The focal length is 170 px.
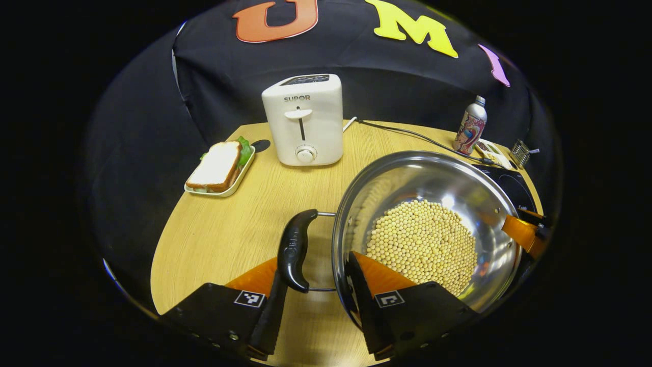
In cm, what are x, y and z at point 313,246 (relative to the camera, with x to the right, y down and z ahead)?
(-1.5, 8.5, 18.9)

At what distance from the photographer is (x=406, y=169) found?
186 mm

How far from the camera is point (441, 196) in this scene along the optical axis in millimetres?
200

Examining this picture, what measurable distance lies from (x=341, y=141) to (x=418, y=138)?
23.2 centimetres

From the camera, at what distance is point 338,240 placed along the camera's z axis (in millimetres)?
116

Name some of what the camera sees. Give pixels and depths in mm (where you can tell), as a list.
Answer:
- induction cooktop (509,186)
- pot (425,229): 180 mm

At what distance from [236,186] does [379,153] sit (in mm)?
277

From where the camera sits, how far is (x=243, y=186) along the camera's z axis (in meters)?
0.258

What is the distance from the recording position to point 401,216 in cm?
19.6

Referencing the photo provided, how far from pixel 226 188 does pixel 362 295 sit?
0.250m

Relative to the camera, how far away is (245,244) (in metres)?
0.186

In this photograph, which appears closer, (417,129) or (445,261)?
(445,261)

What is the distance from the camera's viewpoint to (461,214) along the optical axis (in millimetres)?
182

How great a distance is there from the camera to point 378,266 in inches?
4.19

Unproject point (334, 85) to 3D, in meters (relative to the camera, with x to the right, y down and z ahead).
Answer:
(0.013, -0.160, 0.188)

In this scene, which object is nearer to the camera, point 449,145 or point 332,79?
point 332,79

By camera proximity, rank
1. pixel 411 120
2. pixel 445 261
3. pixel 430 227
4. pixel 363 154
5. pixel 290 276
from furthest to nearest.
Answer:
1. pixel 411 120
2. pixel 363 154
3. pixel 430 227
4. pixel 445 261
5. pixel 290 276

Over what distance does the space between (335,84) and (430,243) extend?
27.3 cm
